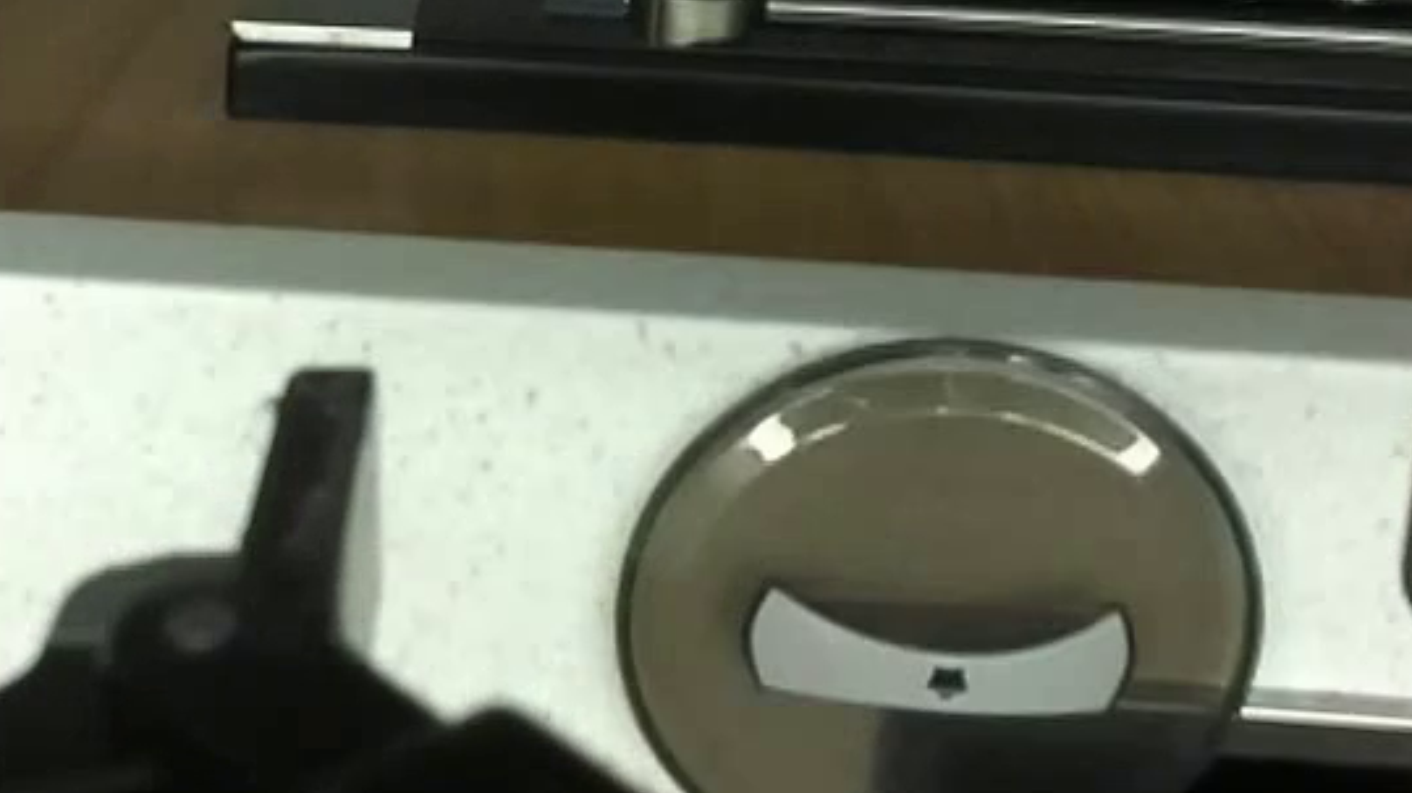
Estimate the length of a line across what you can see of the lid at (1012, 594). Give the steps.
True size ~ 11.1 cm
Endpoints: (618, 623), (1256, 577)
Size in the image = sqrt((1256 - 618)**2 + (623 - 577)**2) = 640 px
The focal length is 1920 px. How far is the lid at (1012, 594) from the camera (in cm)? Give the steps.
Distance from the camera = focal length * true size / size in the image = 1920 * 11.1 / 640 = 33.3 cm
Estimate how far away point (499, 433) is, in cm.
33.8
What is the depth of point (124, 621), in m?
0.116
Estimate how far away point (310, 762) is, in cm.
9.7
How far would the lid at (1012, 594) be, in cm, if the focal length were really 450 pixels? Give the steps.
Distance from the camera = focal length * true size / size in the image = 450 * 11.1 / 640 = 7.8 cm
